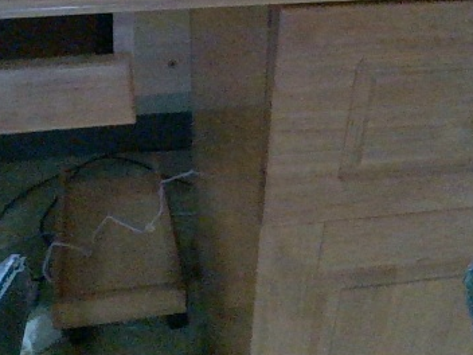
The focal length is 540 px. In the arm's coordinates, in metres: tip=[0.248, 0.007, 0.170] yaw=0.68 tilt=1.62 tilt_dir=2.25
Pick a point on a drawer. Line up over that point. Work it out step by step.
Drawer: at (391, 90)
Going straight down, the gripper lands at: (241, 311)
Gap right in the picture ~ 0.134 m
Gap up in the picture ~ 0.302 m
Picture right, in the arm's axes = (cos(yaw), sin(yaw)) = (cos(0.68), sin(0.68)) = (0.778, 0.629)
Picture up, in the arm's axes = (-sin(yaw), cos(yaw)) = (-0.629, 0.778)
Move = gap right * picture right + gap up * picture up = 0.134 * (0.778, 0.629) + 0.302 * (-0.629, 0.778) = (-0.086, 0.319) m
Target = tip + move = (0.248, 0.007) + (-0.086, 0.319) = (0.162, 0.326) m
Distance to move = sqrt((-0.086)**2 + 0.319**2) = 0.330 m
Already lined up (within 0.02 m)? 0.330 >= 0.02, so no
